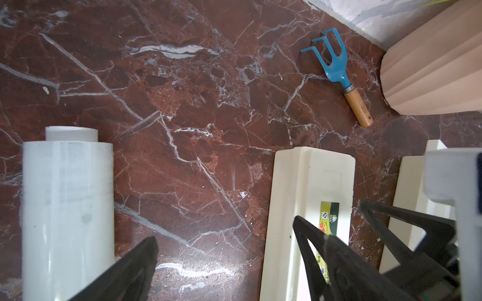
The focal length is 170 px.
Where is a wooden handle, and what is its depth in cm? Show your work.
Pixel: (354, 98)
Edges: (350, 91), (368, 126)
Apparent span = √((368 − 350)² + (126 − 91)²) = 39 px
True span ≈ 7.8 cm
Distance = focal length × true span ÷ apparent span = 170 × 7.8 ÷ 39 = 34.0 cm
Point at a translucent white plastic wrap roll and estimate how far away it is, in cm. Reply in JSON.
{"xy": [67, 203], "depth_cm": 15.5}
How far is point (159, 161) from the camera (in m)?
0.235
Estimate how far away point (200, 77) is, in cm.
25.6
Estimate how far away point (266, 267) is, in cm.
26.7
